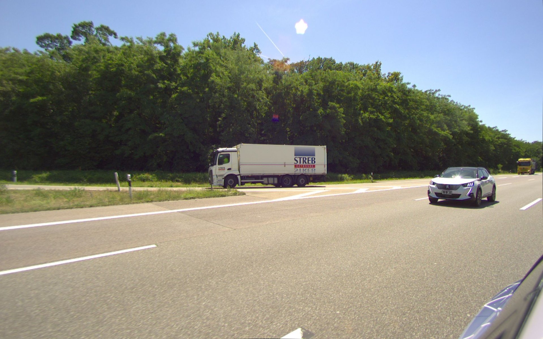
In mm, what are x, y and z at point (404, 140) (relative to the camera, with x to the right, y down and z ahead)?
(21280, -3831, 43657)

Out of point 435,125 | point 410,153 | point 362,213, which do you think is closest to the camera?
point 362,213

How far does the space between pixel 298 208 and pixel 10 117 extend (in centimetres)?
3780

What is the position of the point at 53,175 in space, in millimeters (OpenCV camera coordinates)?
(-20739, 891, 27090)

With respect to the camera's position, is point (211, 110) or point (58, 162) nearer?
point (58, 162)

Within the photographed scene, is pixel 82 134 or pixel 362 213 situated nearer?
pixel 362 213

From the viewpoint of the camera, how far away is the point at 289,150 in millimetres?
22614

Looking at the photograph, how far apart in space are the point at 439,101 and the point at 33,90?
2648 inches

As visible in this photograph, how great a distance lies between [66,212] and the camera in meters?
9.12

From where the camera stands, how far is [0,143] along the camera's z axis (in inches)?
1221

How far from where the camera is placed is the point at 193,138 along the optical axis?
3190cm

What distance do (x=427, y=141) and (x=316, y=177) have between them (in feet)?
113

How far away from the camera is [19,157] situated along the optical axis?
102 ft

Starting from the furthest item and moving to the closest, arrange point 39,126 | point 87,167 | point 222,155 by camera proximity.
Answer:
point 39,126
point 87,167
point 222,155

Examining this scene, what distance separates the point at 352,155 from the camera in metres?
39.7

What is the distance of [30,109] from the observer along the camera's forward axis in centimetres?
3459

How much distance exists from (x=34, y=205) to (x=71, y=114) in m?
27.8

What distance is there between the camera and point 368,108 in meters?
43.1

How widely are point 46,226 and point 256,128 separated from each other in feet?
111

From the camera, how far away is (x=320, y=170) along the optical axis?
77.2 feet

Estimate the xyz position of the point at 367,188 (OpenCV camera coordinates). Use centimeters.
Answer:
(674, 145, 1898)

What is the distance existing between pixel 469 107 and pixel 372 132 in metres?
48.2

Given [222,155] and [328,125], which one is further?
[328,125]
